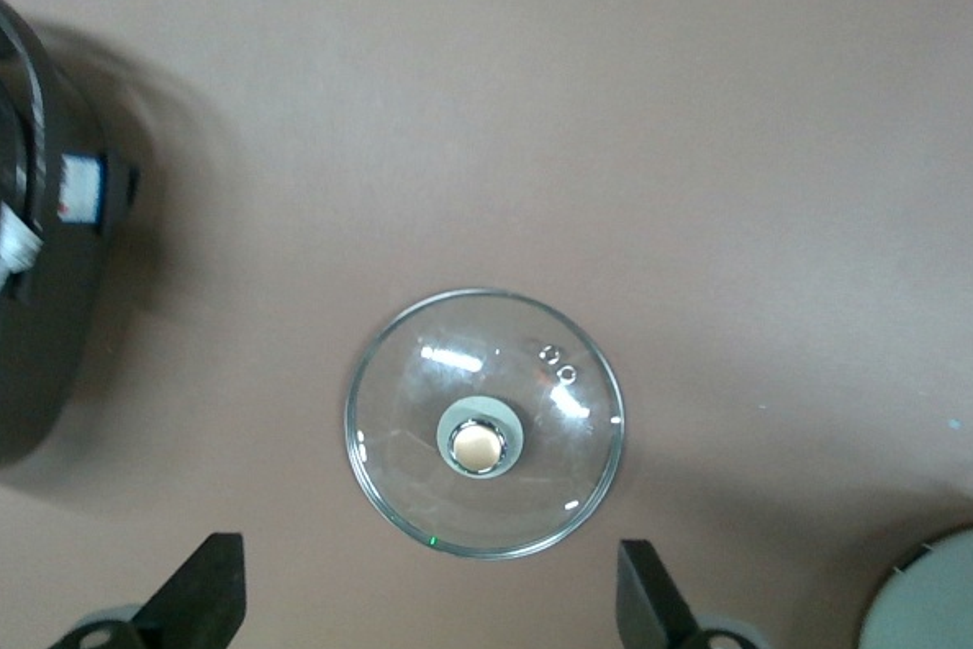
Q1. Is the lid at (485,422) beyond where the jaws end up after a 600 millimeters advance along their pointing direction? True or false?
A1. False

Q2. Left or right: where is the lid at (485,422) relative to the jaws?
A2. Right

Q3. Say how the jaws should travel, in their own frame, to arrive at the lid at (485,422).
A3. Right: 21 millimeters; down: 39 millimeters; forward: 342 millimeters

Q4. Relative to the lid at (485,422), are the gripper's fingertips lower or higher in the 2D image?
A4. Lower

